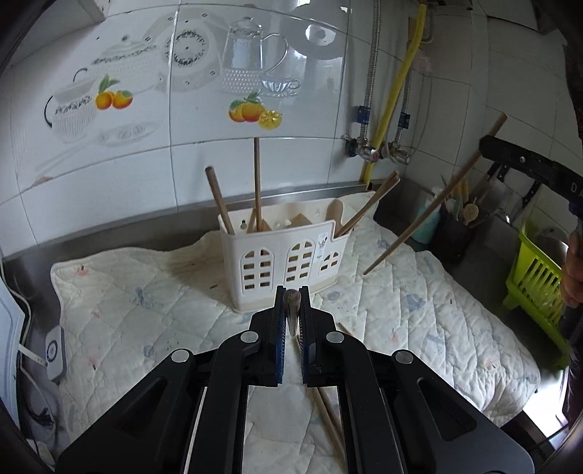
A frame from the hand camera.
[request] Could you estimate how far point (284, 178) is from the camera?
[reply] 44.5 centimetres.
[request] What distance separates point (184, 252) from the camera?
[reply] 35.1 centimetres.
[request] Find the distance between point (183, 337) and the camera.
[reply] 27.0 centimetres.
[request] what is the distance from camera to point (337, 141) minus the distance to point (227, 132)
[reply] 12.2 centimetres.
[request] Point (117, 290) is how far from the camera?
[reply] 30.2 centimetres.
